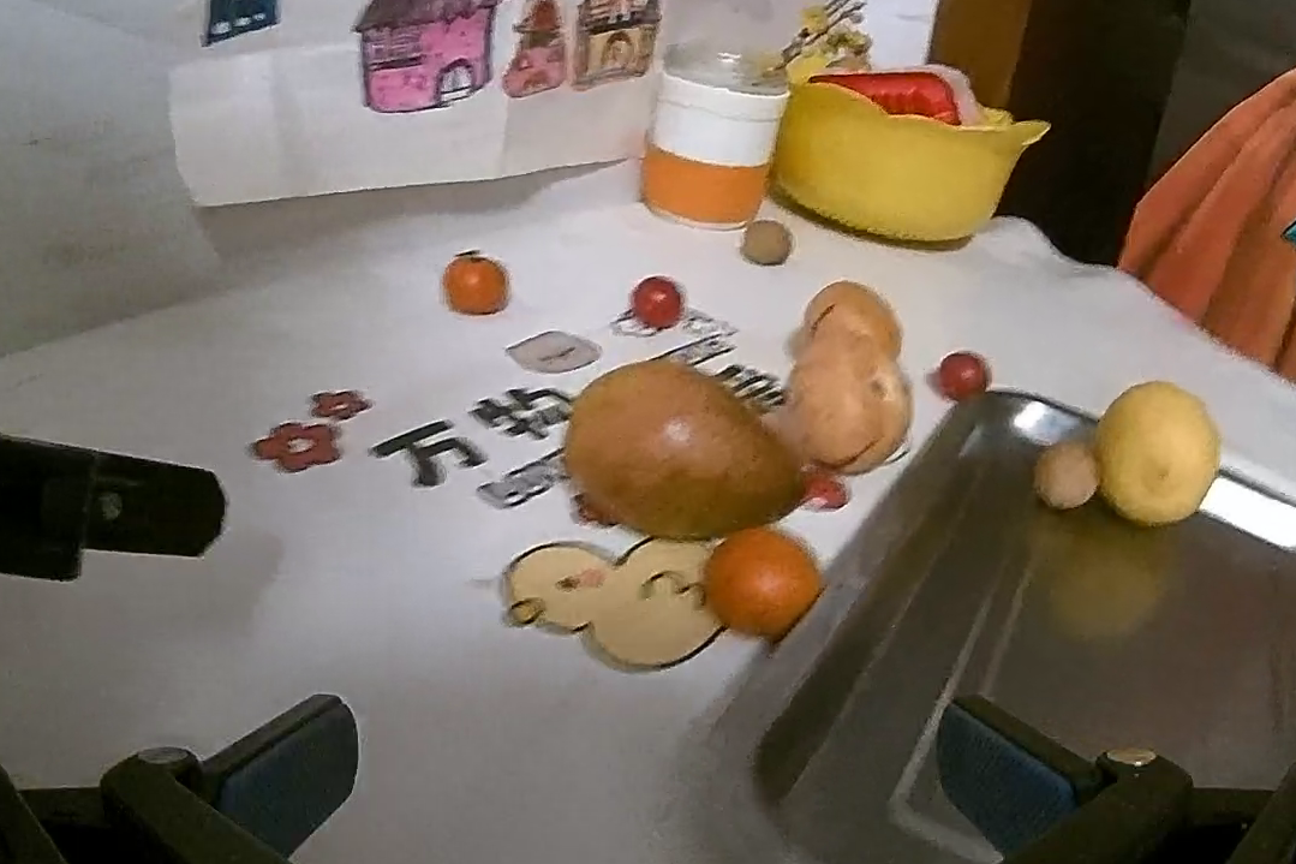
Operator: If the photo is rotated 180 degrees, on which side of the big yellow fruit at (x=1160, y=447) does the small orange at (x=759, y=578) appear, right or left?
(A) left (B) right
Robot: (B) right
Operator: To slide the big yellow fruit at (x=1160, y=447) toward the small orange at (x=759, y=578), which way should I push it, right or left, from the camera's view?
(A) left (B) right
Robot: (A) left
